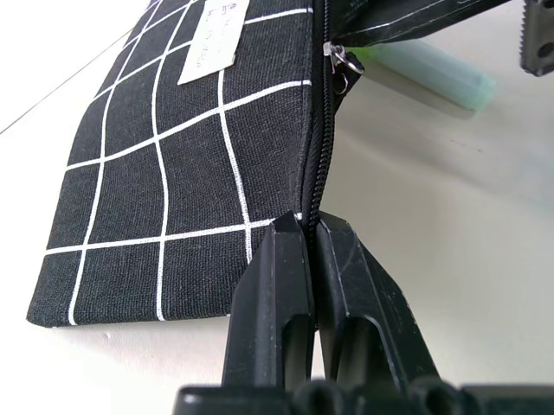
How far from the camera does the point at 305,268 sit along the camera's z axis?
71 mm

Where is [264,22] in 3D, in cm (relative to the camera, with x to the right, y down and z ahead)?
(-0.5, -7.3, 13.3)

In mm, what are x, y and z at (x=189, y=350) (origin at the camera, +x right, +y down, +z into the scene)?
(-37, 60, 143)

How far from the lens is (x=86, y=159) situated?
171mm

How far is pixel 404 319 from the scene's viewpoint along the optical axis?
6.2 cm

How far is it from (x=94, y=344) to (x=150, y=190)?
7.0 centimetres

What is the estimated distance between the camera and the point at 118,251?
0.14m

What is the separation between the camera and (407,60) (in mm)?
211

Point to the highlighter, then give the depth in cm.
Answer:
[428, 73], 20.9 cm

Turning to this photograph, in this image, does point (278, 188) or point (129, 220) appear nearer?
point (278, 188)

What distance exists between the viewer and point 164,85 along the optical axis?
16.0 centimetres

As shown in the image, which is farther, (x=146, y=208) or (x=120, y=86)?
(x=120, y=86)

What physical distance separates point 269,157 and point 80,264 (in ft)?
0.32

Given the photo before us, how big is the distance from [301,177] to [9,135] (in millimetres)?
184

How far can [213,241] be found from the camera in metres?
0.12

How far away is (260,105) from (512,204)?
0.15 meters

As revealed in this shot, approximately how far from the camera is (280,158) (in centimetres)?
11.4

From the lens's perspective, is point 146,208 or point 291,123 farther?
point 146,208
